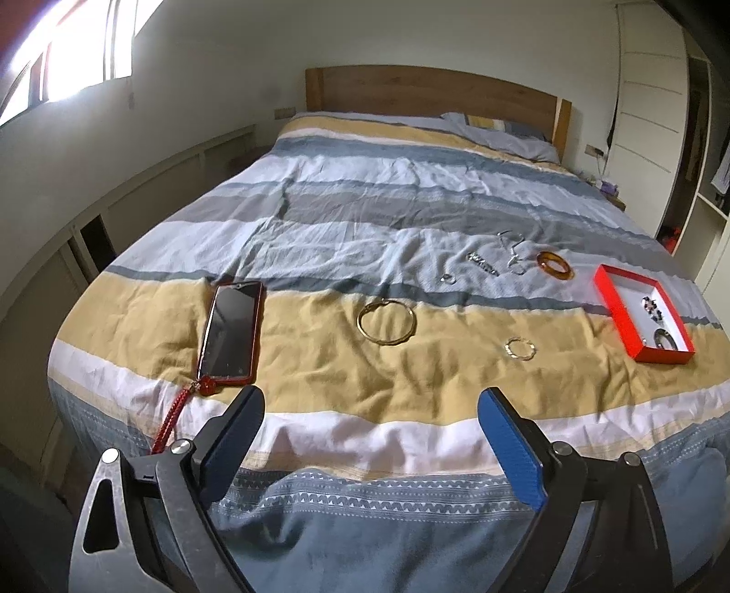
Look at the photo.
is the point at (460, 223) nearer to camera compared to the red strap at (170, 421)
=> no
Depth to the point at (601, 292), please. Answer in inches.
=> 15.5 inches
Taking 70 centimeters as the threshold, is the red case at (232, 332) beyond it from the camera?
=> no
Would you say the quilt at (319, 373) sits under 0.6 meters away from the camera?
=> yes
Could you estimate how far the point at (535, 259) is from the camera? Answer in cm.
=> 45.9 centimeters
